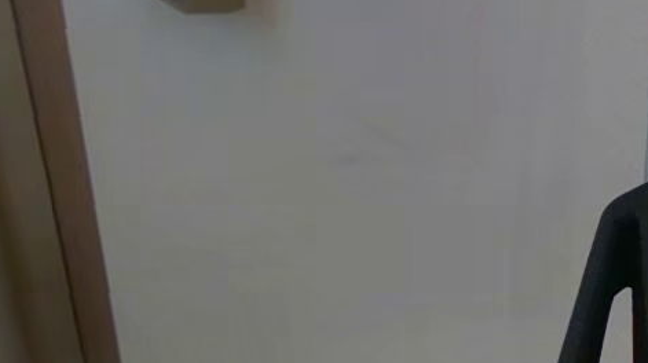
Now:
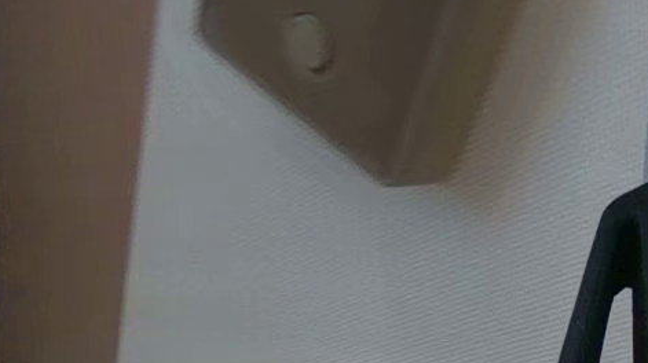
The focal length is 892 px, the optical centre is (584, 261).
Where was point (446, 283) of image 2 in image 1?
[263, 92]
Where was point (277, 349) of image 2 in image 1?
[190, 183]
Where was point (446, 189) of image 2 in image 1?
[242, 17]
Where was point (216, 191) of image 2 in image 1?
[124, 65]
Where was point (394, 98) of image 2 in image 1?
out of view
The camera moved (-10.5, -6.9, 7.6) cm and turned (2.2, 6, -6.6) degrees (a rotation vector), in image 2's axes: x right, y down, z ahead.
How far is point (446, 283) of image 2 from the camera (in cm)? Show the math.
Same point in image 1: (263, 92)
Lens distortion: small
Corrected for the turn = (263, 92) rotated by (-2.2, -6, 6.6) degrees = (177, 78)
Shift in x = 177 - 446 = -269 px
Pixels from centre = 177 - 584 = -407 px
Depth = (focal length × move right - pixels from centre × move ahead) / shift = (892 × (-10.5) - (-407) × 7.6) / (-269) = (-9366 - (-3093.2)) / (-269) = -6272.8 / (-269) = 23.3 cm
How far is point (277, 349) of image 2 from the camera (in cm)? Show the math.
Same point in image 1: (190, 183)
Lens distortion: small
Corrected for the turn = (190, 183) rotated by (-2.2, -6, 6.6) degrees = (85, 162)
Shift in x = 85 - 277 = -192 px
Pixels from centre = 85 - 584 = -499 px
Depth = (focal length × move right - pixels from centre × move ahead) / shift = (892 × (-10.5) - (-499) × 7.6) / (-192) = (-9366 - (-3792.4)) / (-192) = -5573.6 / (-192) = 29.0 cm
